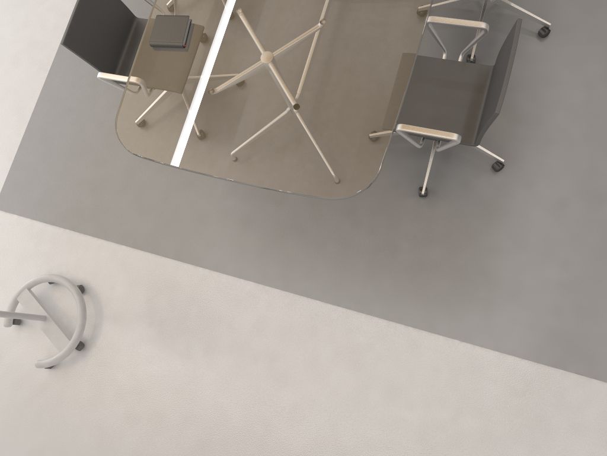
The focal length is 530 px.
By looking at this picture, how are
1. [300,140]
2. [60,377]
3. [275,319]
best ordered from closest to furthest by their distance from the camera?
[300,140]
[275,319]
[60,377]

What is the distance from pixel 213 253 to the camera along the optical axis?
3.06 metres

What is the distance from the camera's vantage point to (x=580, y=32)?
2.87 meters

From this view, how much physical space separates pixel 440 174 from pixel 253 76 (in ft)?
3.76

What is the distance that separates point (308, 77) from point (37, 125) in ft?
7.16

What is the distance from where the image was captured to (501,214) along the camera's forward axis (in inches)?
108

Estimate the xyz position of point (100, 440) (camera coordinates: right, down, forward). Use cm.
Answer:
(-114, 119, 295)

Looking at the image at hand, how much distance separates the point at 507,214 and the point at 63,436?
276 cm

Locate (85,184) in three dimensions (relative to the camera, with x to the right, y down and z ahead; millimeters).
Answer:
(-1397, -275, 3363)

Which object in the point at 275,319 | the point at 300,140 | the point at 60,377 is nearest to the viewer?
the point at 300,140

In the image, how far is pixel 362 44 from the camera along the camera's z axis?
7.70 feet

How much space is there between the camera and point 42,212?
339 centimetres

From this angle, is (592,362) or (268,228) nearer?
(592,362)

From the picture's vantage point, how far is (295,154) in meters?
2.30

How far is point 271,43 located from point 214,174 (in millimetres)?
675

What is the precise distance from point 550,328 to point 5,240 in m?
3.28

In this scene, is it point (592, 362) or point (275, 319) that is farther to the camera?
point (275, 319)

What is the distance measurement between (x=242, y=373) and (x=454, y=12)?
2383 mm

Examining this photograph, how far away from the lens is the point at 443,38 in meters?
3.05

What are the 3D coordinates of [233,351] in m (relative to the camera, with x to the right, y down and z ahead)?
(-0.38, 0.68, 2.90)

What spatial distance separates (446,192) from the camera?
284cm

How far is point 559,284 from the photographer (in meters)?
2.61

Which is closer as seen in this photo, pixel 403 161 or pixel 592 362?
pixel 592 362
